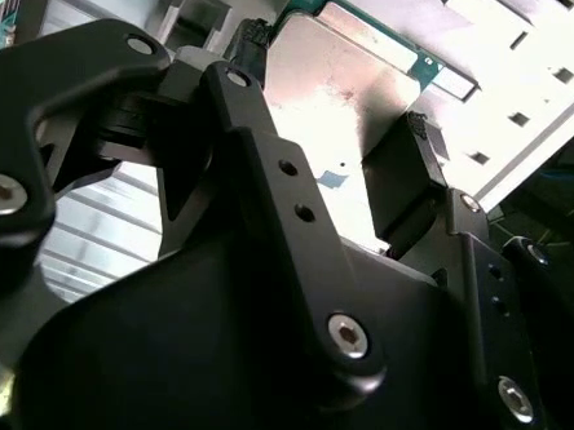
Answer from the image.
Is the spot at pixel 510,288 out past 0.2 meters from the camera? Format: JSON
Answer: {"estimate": false}
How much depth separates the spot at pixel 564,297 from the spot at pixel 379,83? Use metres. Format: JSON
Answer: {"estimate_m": 0.031}
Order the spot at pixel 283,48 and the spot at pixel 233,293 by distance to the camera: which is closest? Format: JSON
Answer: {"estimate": "spot at pixel 233,293"}
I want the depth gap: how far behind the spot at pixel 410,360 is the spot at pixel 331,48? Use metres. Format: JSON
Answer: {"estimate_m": 0.055}
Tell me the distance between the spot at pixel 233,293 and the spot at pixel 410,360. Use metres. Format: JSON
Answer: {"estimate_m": 0.030}
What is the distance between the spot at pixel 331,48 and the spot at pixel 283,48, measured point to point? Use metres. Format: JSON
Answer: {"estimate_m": 0.013}
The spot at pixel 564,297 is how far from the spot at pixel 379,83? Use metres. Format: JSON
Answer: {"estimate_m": 0.072}
